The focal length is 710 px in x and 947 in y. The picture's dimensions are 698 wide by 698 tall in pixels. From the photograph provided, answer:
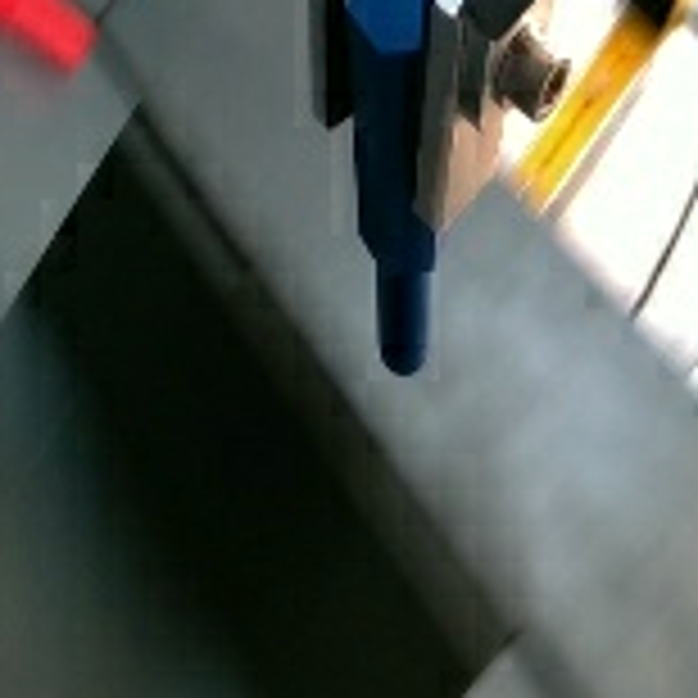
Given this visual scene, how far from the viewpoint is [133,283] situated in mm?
160

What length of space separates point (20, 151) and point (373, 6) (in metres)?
0.16

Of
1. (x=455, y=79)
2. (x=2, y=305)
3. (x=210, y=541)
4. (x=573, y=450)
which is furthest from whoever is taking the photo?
(x=573, y=450)

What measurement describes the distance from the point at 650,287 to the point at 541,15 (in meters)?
0.48

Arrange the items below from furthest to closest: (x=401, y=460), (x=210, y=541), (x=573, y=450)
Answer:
(x=573, y=450)
(x=401, y=460)
(x=210, y=541)

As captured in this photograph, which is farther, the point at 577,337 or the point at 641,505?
the point at 577,337

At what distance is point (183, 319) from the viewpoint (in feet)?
0.51

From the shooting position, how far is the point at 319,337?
0.40 metres

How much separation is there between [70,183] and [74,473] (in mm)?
134

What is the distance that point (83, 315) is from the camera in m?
0.16

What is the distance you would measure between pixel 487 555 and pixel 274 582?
237mm

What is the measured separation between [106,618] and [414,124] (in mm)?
88

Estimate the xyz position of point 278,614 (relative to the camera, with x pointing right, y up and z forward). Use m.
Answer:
(-0.014, -0.038, 0.140)

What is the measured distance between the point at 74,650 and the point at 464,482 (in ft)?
0.91

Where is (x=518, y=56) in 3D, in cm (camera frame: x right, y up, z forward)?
(2.5, 3.3, 10.3)

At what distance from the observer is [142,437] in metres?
0.15

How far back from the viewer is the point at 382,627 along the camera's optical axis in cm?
13.3

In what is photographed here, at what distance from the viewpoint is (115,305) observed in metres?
0.16

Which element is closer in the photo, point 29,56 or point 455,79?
point 455,79

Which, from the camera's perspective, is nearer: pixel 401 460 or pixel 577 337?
pixel 401 460

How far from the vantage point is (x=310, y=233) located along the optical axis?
434 mm

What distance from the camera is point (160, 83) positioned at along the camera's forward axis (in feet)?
1.53

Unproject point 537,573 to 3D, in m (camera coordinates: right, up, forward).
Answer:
(0.094, -0.084, 0.361)
